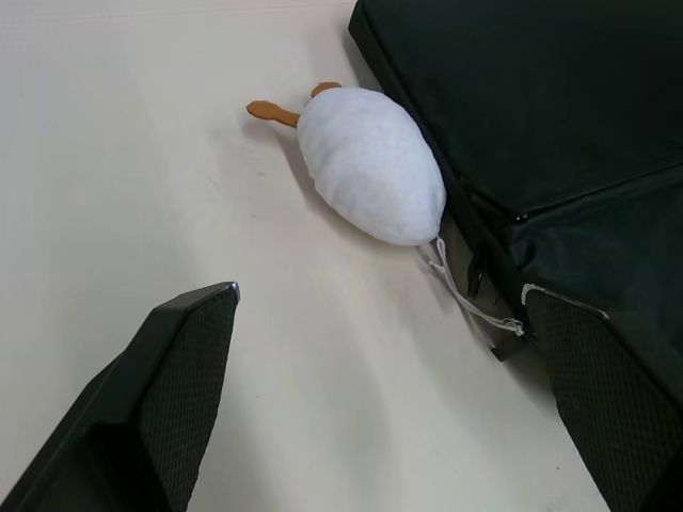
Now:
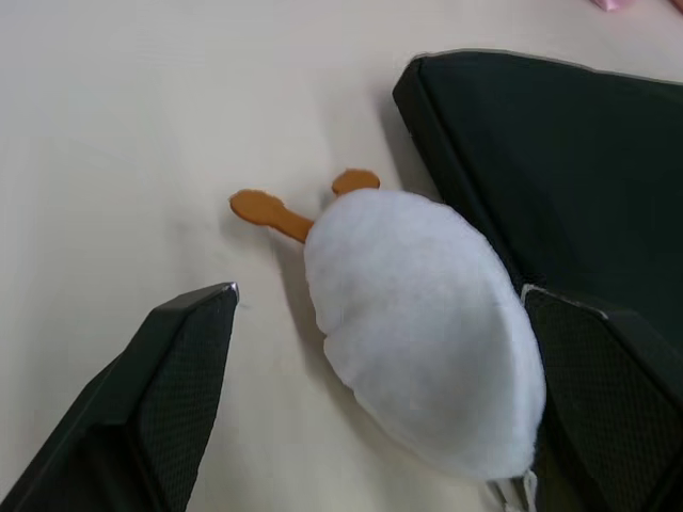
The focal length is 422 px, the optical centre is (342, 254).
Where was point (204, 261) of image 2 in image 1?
[234, 150]
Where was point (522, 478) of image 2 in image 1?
[435, 241]
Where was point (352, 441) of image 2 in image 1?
[337, 236]
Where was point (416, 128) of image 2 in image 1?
[366, 49]
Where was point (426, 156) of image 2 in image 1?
[374, 67]
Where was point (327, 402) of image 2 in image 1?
[320, 218]
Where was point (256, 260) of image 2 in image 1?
[267, 147]
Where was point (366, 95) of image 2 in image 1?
[330, 29]
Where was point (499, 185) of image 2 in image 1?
[421, 79]
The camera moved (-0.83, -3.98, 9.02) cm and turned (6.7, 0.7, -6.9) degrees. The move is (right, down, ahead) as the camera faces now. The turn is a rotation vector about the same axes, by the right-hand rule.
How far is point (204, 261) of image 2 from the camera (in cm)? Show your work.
In image 1: (234, 150)
Lens distortion: small
Corrected for the turn = (234, 150) rotated by (-6.7, -0.7, 6.9) degrees = (241, 189)
Disparity in y = 189 - 261 = -72 px
Pixels from centre = 189 - 254 = -65 px
Depth = (focal length × move down - pixels from centre × move ahead) / disparity = (422 × (-3.98) - (-65) × 9.02) / (-72) = (-1679.56 - (-586.3)) / (-72) = -1093.26 / (-72) = 15.2 cm
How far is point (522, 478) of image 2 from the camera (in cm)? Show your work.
In image 1: (435, 241)
Lens distortion: small
Corrected for the turn = (435, 241) rotated by (-6.7, -0.7, 6.9) degrees = (428, 301)
Disparity in y = 301 - 478 = -177 px
Pixels from centre = 301 - 254 = 47 px
Depth = (focal length × move down - pixels from centre × move ahead) / disparity = (422 × (-3.98) - 47 × 9.02) / (-177) = (-1679.56 - 423.94) / (-177) = -2103.5 / (-177) = 11.9 cm
